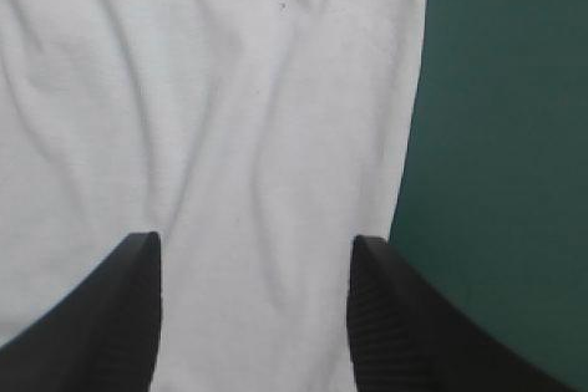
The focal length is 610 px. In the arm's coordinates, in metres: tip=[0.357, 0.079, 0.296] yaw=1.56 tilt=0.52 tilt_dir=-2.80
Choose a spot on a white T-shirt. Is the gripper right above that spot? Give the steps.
White T-shirt: at (163, 71)
Going straight down, the gripper lands at: (325, 225)
Error right in the image ≈ -0.092 m
Error up in the image ≈ 0.086 m
Image right, in the arm's axes = (cos(yaw), sin(yaw)) = (cos(1.56), sin(1.56)) = (0.011, 1.000)
Image up, in the arm's axes = (-sin(yaw), cos(yaw)) = (-1.000, 0.011)
Move = error right · image right + error up · image up = -0.092 · (0.011, 1.000) + 0.086 · (-1.000, 0.011) = (-0.087, -0.091) m
New position = tip + move = (0.357, 0.079) + (-0.087, -0.091) = (0.270, -0.012) m
Length of the move = √((-0.087)² + (-0.091)²) = 0.126 m
Lined up (within 0.02 m)? 0.126 ≥ 0.02, so no
